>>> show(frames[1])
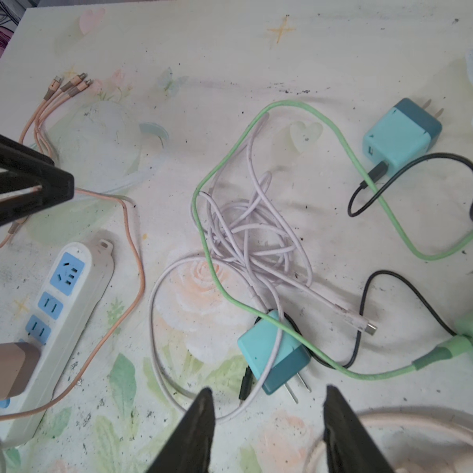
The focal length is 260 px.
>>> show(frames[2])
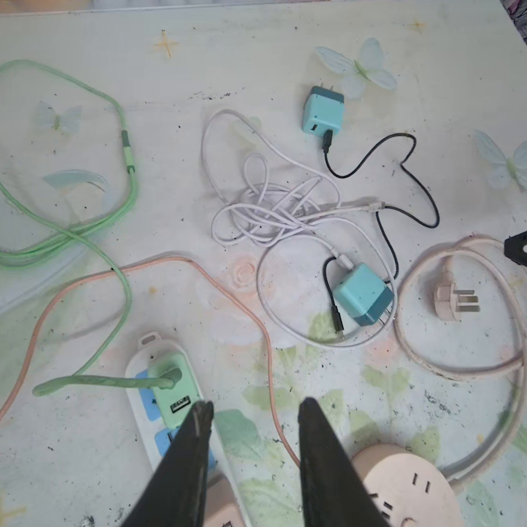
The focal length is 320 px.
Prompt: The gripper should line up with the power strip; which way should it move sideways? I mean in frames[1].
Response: left

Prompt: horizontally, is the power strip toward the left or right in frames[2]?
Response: right

